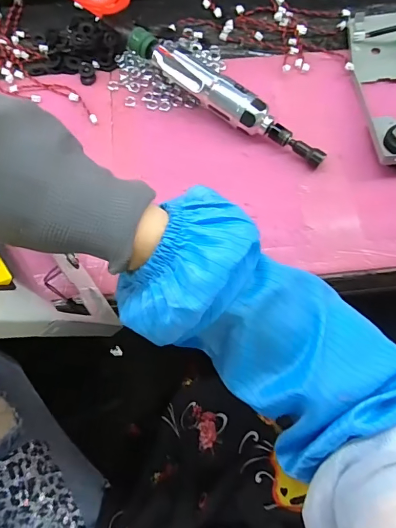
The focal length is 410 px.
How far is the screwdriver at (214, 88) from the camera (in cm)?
44.6
